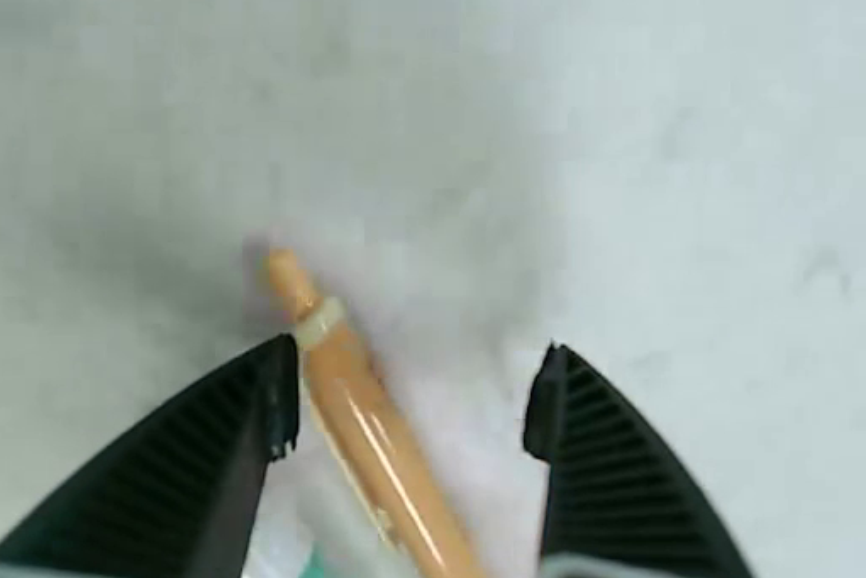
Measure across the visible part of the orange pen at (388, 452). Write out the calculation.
Actual size: about 1.6 cm
Edges: (348, 474), (416, 437)
Apparent size = sqrt((416 - 348)^2 + (474 - 437)^2) = 77 px
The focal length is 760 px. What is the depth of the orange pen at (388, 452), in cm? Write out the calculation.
Depth = focal length * actual size / apparent size = 760 * 1.6 / 77 = 15.8 cm
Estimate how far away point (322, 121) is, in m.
0.138
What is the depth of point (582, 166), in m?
0.148
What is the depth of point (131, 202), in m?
0.136
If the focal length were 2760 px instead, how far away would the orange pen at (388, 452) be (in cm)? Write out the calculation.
Depth = focal length * actual size / apparent size = 2760 * 1.6 / 77 = 57.4 cm
